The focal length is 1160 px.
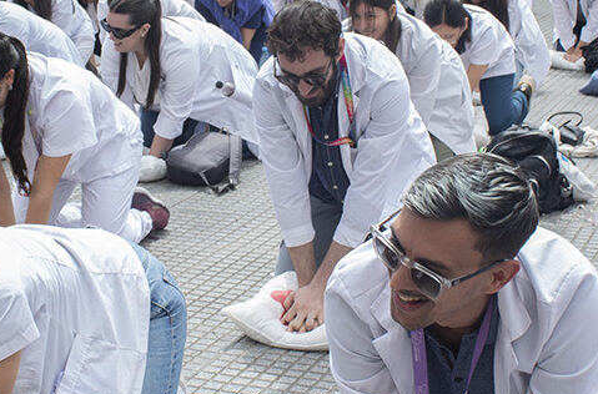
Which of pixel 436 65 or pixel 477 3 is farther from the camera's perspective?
pixel 477 3

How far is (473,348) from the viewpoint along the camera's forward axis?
2298 millimetres

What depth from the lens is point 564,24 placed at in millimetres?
9468

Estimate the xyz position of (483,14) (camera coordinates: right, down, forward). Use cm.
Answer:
(106, -105, 673)

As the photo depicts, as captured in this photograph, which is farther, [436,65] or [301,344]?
[436,65]

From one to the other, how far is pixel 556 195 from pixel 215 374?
244 centimetres

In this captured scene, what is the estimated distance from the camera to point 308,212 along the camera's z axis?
14.0 feet

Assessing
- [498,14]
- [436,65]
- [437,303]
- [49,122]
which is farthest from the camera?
[498,14]

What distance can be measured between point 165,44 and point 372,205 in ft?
7.84

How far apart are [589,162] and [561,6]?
2.94 meters

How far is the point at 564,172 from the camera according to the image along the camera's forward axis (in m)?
5.94

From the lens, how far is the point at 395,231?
2100mm

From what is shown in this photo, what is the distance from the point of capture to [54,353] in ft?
8.89

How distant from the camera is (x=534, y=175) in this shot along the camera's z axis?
558cm

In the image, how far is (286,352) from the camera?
14.0 ft

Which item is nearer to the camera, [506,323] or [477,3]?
[506,323]

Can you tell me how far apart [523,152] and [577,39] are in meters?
4.15

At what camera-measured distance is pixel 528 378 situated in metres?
2.31

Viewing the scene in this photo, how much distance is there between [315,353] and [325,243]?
57 cm

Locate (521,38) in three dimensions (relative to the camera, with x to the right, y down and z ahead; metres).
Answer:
(1.45, -1.04, 7.69)

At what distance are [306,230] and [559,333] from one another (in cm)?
208

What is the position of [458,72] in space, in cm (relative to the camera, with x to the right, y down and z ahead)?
(75, -59, 553)

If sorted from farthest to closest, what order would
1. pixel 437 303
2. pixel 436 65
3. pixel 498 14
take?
pixel 498 14
pixel 436 65
pixel 437 303
